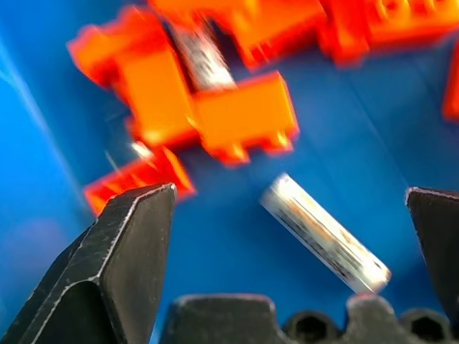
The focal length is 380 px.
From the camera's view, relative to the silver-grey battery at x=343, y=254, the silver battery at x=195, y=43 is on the left.
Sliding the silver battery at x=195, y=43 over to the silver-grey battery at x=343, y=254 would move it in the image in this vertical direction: down.
